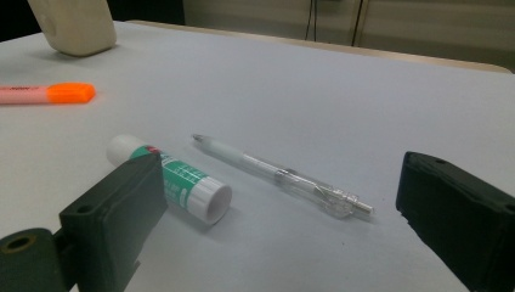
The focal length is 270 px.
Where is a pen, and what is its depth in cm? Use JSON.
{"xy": [337, 201], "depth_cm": 16.4}
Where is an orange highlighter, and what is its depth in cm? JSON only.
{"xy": [71, 93], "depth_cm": 27.8}
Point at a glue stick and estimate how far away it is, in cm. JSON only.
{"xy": [196, 191], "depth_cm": 14.9}
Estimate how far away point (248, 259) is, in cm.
14.1
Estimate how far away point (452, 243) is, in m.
0.07
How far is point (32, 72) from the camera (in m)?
0.35
